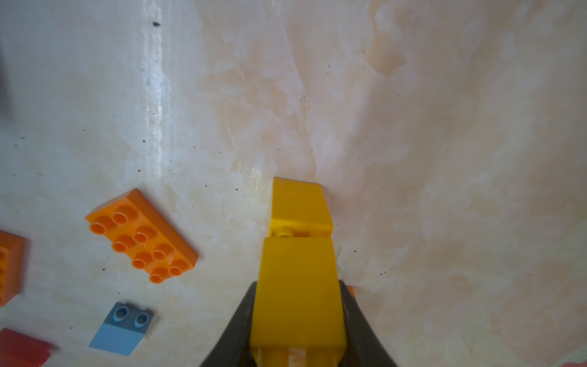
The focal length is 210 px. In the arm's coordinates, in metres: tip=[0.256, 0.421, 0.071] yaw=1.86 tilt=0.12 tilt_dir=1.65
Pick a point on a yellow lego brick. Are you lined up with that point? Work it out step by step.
Yellow lego brick: at (298, 319)
Spot straight below the gripper: (286, 212)
Offset right in the picture ≈ -0.002 m
Offset up in the picture ≈ 0.019 m, after correcting for the viewing angle (in raw pixels, the point is below the landing spot)
Picture right, in the arm's axes = (cos(yaw), sin(yaw)) = (cos(1.86), sin(1.86)) = (-0.285, 0.958)
Picture up, in the arm's axes = (-sin(yaw), cos(yaw)) = (-0.958, -0.285)
Move = offset right * picture right + offset up * picture up = -0.002 * (-0.285, 0.958) + 0.019 * (-0.958, -0.285) = (-0.018, -0.007) m
Goal = tip + move = (0.256, 0.421) + (-0.018, -0.007) = (0.238, 0.414) m
Length of the move = sqrt((-0.018)^2 + (-0.007)^2) = 0.019 m
Lined up (within 0.02 m)? 0.019 < 0.02, so yes
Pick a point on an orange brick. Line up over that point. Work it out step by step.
Orange brick: at (127, 219)
Spot straight below the gripper: (286, 212)
Offset right in the picture ≈ -0.095 m
Offset up in the picture ≈ 0.011 m, after correcting for the viewing angle (in raw pixels, the point is below the landing spot)
Picture right, in the arm's axes = (cos(yaw), sin(yaw)) = (cos(1.86), sin(1.86)) = (-0.285, 0.958)
Picture up, in the arm's axes = (-sin(yaw), cos(yaw)) = (-0.958, -0.285)
Move = offset right * picture right + offset up * picture up = -0.095 * (-0.285, 0.958) + 0.011 * (-0.958, -0.285) = (0.017, -0.094) m
Goal = tip + move = (0.256, 0.421) + (0.017, -0.094) = (0.273, 0.327) m
Length of the move = sqrt(0.017^2 + (-0.094)^2) = 0.096 m
Already lined up (within 0.02 m)? 0.096 >= 0.02, so no
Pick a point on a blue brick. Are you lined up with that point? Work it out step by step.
Blue brick: at (121, 333)
Spot straight below the gripper: (286, 212)
Offset right in the picture ≈ -0.138 m
Offset up in the picture ≈ -0.096 m
Picture right, in the arm's axes = (cos(yaw), sin(yaw)) = (cos(1.86), sin(1.86)) = (-0.285, 0.958)
Picture up, in the arm's axes = (-sin(yaw), cos(yaw)) = (-0.958, -0.285)
Move = offset right * picture right + offset up * picture up = -0.138 * (-0.285, 0.958) + (-0.096) * (-0.958, -0.285) = (0.131, -0.105) m
Goal = tip + move = (0.256, 0.421) + (0.131, -0.105) = (0.387, 0.316) m
Length of the move = sqrt(0.131^2 + (-0.105)^2) = 0.168 m
Lined up (within 0.02 m)? 0.168 >= 0.02, so no
